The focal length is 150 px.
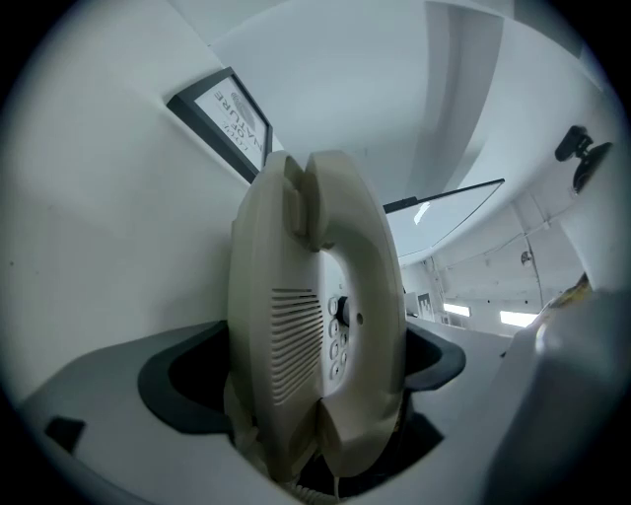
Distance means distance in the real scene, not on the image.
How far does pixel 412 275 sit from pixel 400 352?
4.539m

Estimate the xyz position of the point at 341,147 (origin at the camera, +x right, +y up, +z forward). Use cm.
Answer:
(11.4, 44.4, 56.8)

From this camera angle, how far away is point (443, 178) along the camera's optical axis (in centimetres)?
63.8

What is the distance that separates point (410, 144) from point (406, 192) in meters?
0.435

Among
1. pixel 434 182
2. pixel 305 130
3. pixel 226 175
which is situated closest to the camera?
pixel 226 175

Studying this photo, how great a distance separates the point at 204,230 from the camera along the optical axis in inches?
3.83

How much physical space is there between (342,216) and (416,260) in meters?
4.562

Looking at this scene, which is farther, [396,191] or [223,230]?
[396,191]

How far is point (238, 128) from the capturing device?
0.150 meters

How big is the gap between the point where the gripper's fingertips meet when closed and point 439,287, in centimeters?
459.0

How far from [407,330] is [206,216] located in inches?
6.04

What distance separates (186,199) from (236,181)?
71 millimetres

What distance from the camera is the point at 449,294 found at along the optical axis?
113.36 inches

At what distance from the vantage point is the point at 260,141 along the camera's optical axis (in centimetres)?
20.6

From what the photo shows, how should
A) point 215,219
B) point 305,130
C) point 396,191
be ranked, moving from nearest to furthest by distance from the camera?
point 215,219
point 305,130
point 396,191

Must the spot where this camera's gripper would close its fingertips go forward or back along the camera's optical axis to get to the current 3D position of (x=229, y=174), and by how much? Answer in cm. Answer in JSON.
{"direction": "forward", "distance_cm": 2.5}

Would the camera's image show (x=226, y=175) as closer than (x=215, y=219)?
No

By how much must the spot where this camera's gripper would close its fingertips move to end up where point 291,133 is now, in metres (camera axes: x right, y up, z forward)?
(-0.098, 0.491, 0.365)

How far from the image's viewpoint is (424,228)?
804mm

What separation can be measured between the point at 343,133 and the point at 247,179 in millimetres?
546

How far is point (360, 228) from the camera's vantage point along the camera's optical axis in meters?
0.068

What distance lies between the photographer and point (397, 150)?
1.950 feet

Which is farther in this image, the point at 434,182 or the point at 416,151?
the point at 434,182

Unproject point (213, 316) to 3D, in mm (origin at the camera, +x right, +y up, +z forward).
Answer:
(-72, -47, 88)

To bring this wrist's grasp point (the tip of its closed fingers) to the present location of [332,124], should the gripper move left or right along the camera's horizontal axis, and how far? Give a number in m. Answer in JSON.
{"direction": "right", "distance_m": 0.058}

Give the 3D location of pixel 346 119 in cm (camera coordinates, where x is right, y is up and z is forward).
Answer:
(11.7, 48.6, 44.7)

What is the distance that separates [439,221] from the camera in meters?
0.745
